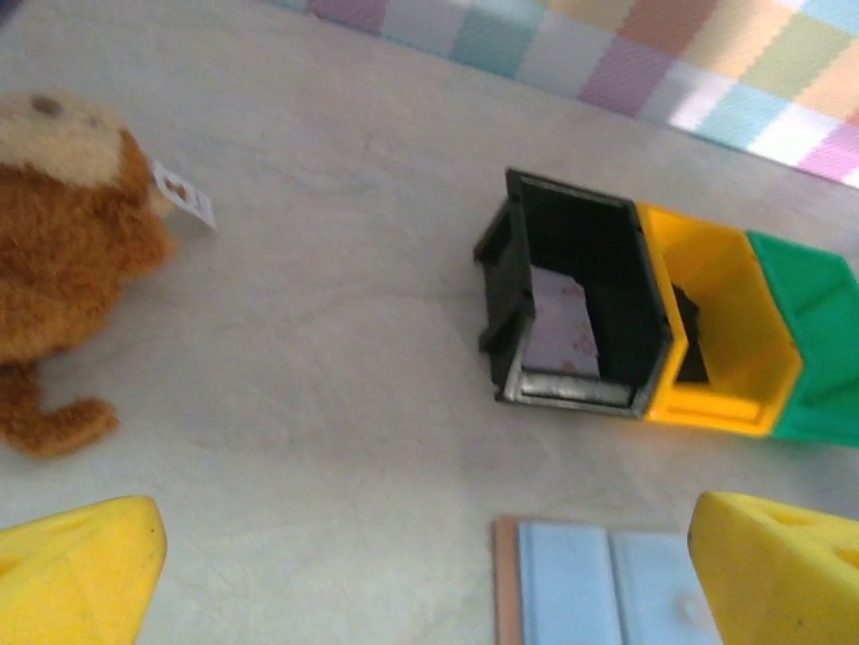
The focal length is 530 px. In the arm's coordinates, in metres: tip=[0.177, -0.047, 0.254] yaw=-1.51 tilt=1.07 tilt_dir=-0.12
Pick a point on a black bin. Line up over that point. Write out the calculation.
Black bin: at (577, 303)
Where the gripper would land: (279, 624)
Gap right in the image ≈ 0.219 m
Gap up in the image ≈ 0.250 m
Image right, in the arm's axes = (cos(yaw), sin(yaw)) = (cos(-1.51), sin(-1.51)) = (0.061, -0.998)
Image up, in the arm's axes = (-sin(yaw), cos(yaw)) = (0.998, 0.061)
Move = gap right × image right + gap up × image up = 0.219 × (0.061, -0.998) + 0.250 × (0.998, 0.061) = (0.263, -0.203) m
Goal = tip + move = (0.177, -0.047) + (0.263, -0.203) = (0.440, -0.250) m
Length of the move = √(0.263² + (-0.203)²) = 0.332 m
Lined up before moving (within 0.02 m)? 0.332 ≥ 0.02, so no
